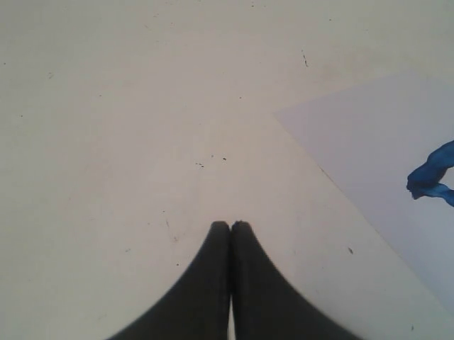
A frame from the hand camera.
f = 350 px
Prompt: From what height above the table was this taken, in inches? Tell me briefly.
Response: The camera is at 9.0in.

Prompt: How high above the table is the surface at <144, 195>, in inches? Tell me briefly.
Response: Its height is 0.0in.

